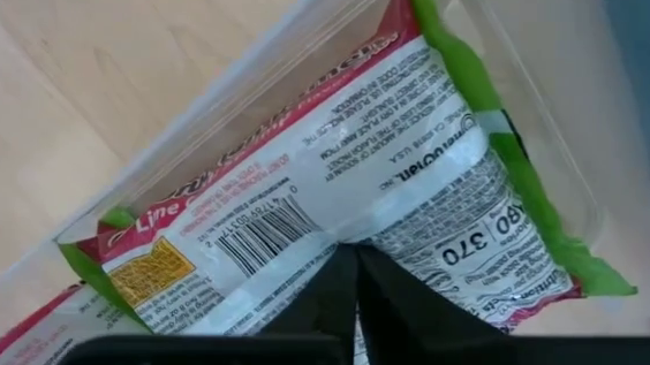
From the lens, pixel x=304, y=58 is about 0.105 m away.
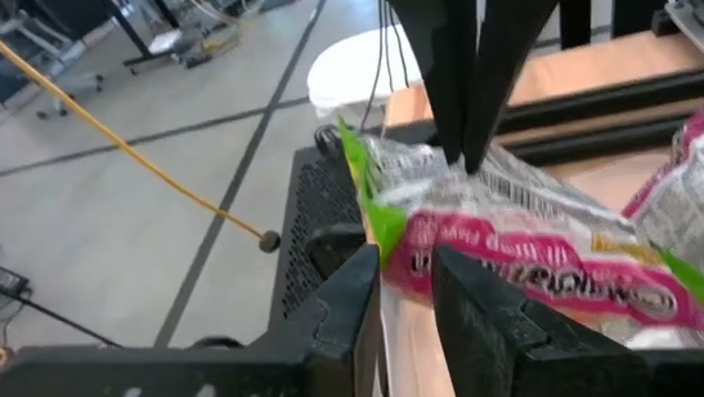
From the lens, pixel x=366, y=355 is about 0.070 m away.
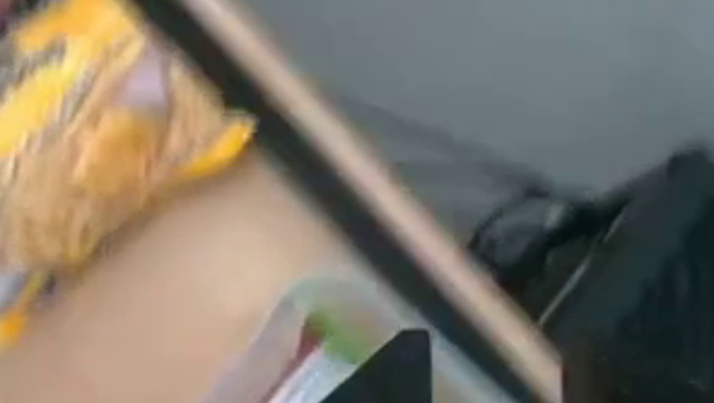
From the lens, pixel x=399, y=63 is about 1.235 m away.
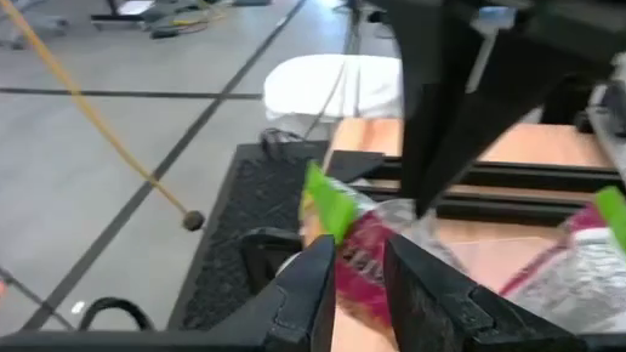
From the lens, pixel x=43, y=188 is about 1.964 m away.
